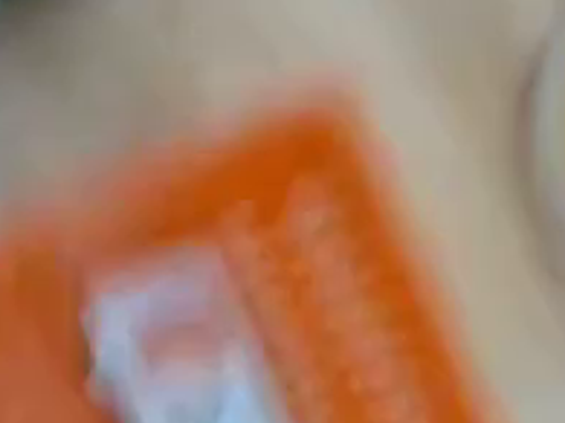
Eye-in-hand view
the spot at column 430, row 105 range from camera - 27.3 cm.
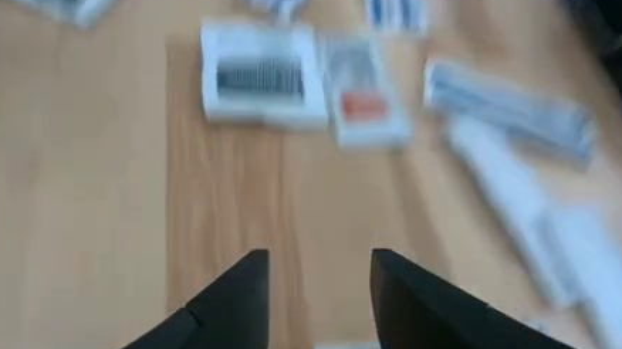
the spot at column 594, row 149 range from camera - 23.2 cm.
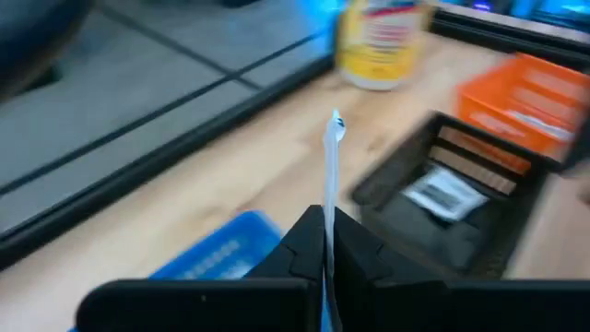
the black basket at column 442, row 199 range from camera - 28.3 cm.
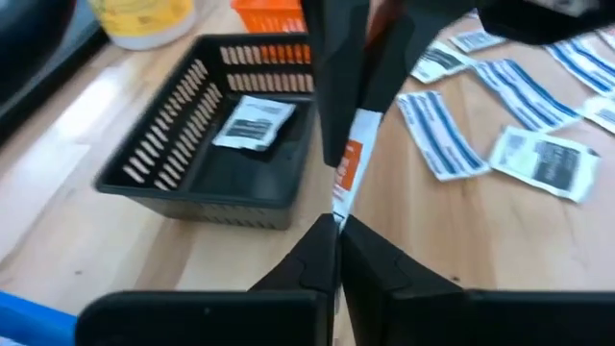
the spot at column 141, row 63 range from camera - 34.8 cm.
